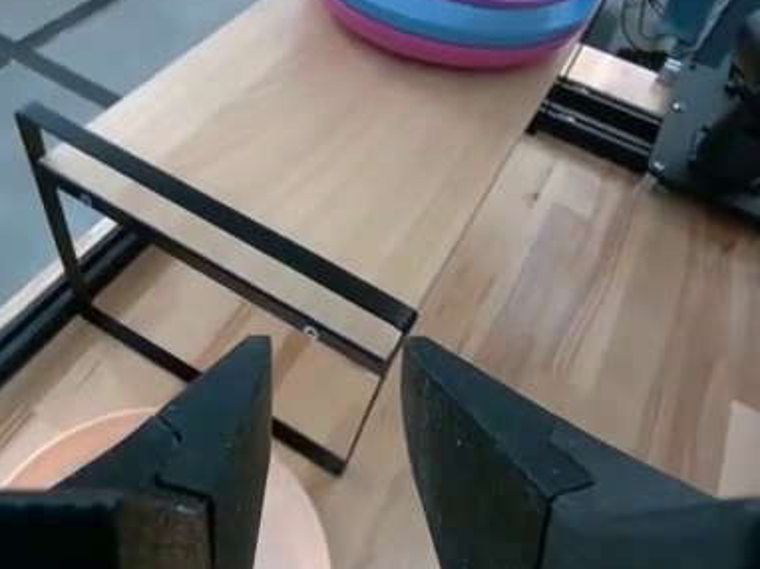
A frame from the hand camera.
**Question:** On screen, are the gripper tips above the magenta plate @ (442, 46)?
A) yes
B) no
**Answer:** B)

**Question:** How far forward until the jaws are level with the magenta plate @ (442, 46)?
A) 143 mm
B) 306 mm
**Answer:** B)

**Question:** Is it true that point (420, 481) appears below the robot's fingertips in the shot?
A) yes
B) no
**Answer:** A)

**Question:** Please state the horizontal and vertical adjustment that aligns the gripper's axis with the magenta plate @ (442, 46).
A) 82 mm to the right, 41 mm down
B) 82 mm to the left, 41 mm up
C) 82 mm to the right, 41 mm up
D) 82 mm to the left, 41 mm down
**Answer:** C)

